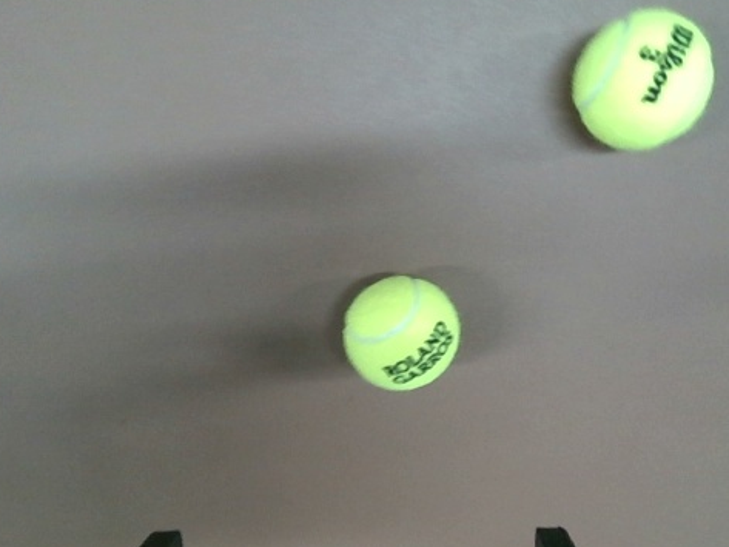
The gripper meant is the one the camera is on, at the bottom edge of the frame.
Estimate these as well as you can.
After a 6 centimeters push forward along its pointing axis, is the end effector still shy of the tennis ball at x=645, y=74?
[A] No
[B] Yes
B
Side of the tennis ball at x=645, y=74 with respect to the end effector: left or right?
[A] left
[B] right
B
